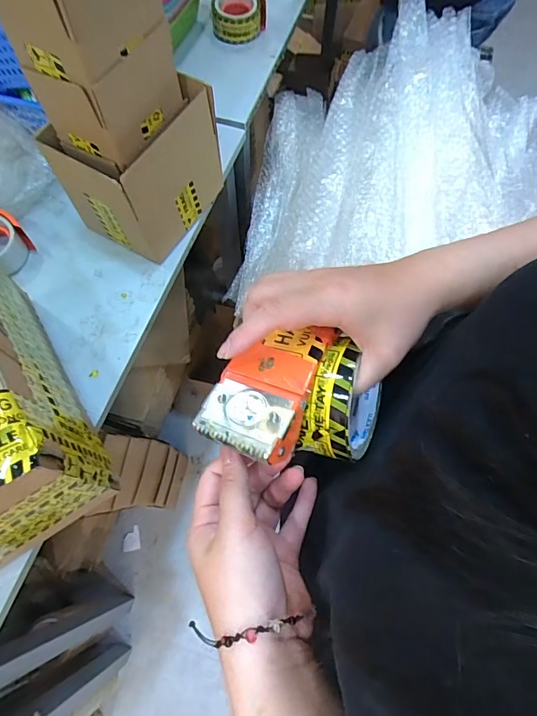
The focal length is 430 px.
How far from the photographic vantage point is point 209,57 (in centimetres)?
91.5

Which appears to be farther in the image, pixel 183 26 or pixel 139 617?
pixel 139 617

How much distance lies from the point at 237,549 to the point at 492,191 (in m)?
0.65

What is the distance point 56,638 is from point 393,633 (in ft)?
2.73

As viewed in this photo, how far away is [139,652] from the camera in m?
1.14

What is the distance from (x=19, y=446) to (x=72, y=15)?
41.1 centimetres

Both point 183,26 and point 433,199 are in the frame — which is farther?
point 183,26

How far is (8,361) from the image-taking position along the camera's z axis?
410 millimetres

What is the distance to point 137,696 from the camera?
3.618ft

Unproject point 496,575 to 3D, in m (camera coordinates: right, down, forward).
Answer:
(0.073, 0.070, 0.137)

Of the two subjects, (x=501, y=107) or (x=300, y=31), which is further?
(x=300, y=31)

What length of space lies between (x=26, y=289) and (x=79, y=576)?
82.4cm

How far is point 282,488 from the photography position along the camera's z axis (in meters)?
0.30

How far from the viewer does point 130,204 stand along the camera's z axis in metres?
0.57

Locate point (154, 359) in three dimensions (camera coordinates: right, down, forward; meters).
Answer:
(-0.269, 0.004, 1.006)

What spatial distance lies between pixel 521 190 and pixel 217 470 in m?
0.77

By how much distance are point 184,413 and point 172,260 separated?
0.74 metres

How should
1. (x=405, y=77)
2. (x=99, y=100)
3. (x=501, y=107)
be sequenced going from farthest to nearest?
(x=501, y=107) > (x=405, y=77) > (x=99, y=100)

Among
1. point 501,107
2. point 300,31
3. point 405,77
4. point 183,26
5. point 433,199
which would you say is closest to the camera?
point 433,199

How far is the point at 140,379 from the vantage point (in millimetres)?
1023

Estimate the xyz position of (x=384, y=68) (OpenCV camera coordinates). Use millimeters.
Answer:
(196, -489, 721)

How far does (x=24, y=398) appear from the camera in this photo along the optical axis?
388 mm

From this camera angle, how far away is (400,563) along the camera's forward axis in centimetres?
16.4
